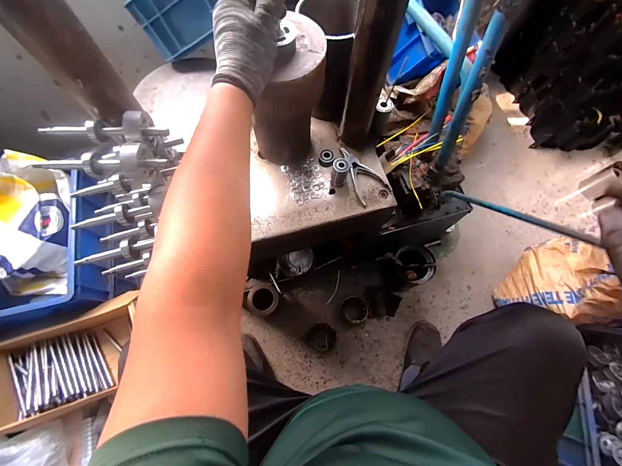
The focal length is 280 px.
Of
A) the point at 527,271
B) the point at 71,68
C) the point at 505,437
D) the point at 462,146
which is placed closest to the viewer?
the point at 71,68

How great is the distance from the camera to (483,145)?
3.695ft

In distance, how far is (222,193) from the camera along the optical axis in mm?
261

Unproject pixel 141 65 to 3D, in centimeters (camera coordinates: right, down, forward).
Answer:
(-55.8, -55.2, 91.1)

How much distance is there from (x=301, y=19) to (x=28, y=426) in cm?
108.2

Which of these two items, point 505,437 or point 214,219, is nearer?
point 214,219

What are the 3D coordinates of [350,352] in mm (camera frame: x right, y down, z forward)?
(123, 375, 869)

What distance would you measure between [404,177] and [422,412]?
0.48 m

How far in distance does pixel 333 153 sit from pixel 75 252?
668mm

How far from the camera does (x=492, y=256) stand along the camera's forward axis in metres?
0.98

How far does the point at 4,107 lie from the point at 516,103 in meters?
1.94

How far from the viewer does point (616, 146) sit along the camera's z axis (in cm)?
113.2

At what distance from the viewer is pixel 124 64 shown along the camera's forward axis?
0.89 metres

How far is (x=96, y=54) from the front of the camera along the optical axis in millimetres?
329

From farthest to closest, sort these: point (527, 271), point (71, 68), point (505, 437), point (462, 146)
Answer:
point (462, 146) > point (527, 271) > point (505, 437) > point (71, 68)

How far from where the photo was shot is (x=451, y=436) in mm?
372

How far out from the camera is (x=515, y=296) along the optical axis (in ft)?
2.80

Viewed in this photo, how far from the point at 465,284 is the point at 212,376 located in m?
0.95

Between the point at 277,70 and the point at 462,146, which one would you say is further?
the point at 462,146

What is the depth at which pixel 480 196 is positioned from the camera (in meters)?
1.07

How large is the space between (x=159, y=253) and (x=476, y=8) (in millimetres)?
550

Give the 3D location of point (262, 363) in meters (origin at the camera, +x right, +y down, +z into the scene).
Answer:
(-0.143, 0.383, 0.814)
